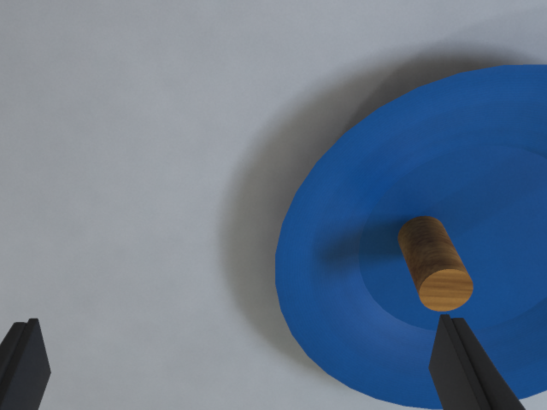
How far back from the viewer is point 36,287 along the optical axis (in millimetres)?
279

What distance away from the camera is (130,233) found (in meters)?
0.27

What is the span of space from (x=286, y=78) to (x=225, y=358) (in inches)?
5.91

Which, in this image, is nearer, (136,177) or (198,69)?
(198,69)

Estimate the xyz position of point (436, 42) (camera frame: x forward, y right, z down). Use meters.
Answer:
(0.228, 0.061, -0.061)

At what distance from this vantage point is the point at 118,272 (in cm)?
27.6

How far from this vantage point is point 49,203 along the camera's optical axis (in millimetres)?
257

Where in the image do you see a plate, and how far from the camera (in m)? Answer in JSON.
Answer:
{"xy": [498, 208], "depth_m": 0.261}

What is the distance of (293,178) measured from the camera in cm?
25.5

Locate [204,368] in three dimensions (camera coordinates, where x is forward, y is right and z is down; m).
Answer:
(0.309, -0.036, 0.085)

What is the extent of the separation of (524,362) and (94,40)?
0.24 meters

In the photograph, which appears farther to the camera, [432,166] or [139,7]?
[432,166]

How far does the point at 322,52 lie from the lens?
0.23 m

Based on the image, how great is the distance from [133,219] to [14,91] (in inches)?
2.82

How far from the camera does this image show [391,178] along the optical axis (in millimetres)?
250

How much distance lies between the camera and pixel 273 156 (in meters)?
0.25

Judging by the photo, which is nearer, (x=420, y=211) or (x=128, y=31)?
(x=128, y=31)

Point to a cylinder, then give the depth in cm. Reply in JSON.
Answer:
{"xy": [434, 264], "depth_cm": 23.2}

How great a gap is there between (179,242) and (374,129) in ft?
0.33
